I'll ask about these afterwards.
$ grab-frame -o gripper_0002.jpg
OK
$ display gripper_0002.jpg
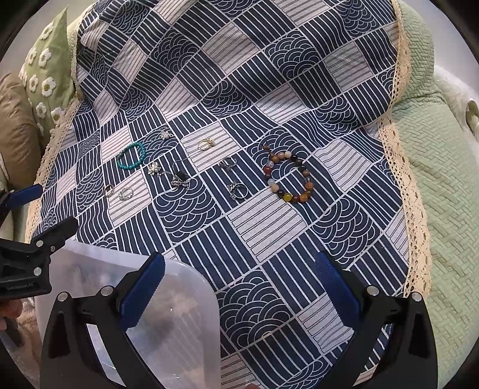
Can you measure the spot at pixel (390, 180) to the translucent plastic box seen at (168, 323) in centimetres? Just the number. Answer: 34.7
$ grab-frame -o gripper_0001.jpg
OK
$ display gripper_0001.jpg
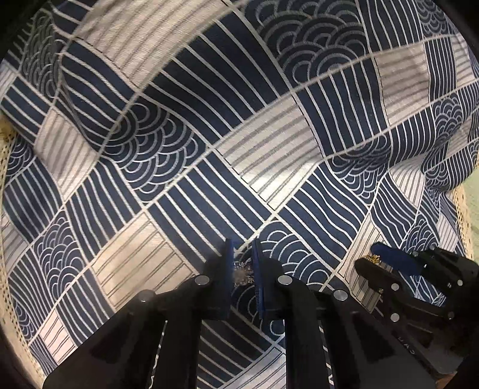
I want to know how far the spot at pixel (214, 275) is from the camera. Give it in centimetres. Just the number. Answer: 7.9
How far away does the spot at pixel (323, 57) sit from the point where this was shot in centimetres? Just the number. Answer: 8.5
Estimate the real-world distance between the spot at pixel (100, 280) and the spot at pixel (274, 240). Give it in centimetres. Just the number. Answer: 14.7
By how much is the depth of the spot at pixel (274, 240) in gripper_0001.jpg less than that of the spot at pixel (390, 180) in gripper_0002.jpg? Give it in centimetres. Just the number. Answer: 6.1
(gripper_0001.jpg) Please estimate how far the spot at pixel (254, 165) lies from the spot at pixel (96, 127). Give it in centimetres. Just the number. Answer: 13.6
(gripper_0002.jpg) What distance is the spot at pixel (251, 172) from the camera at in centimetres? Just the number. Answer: 24.9
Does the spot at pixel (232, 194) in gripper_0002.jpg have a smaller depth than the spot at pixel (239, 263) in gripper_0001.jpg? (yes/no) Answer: no
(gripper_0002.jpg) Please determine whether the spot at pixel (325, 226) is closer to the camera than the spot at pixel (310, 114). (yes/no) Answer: yes
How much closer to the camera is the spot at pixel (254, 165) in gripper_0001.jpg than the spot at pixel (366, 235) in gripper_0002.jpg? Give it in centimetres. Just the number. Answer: 3.2
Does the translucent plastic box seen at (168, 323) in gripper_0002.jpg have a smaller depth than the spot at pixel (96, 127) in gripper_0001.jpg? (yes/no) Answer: no
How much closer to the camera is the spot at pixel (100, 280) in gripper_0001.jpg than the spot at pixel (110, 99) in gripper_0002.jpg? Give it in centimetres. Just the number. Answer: 20.8
